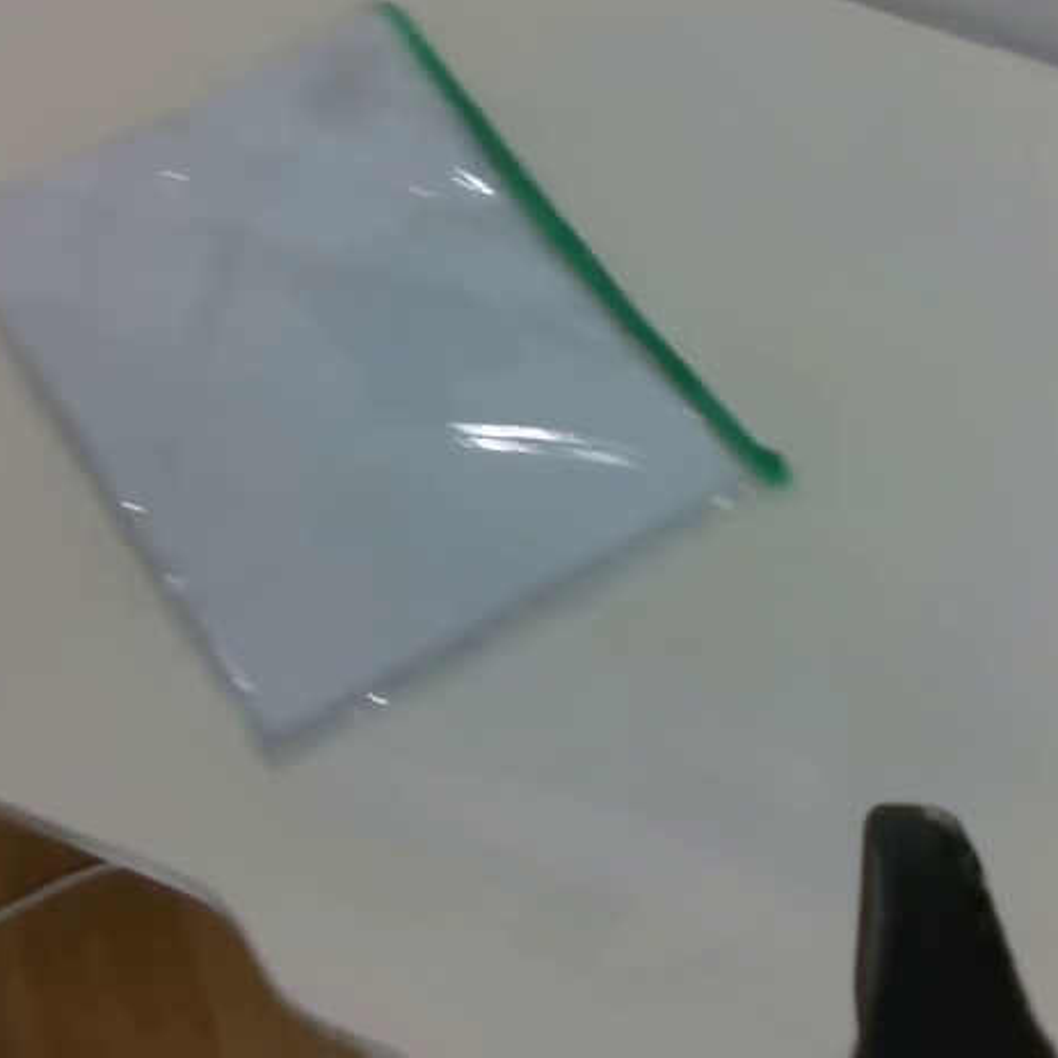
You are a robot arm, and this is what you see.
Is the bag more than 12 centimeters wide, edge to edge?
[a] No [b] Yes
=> b
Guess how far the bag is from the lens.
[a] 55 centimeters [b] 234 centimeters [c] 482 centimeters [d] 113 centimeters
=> a
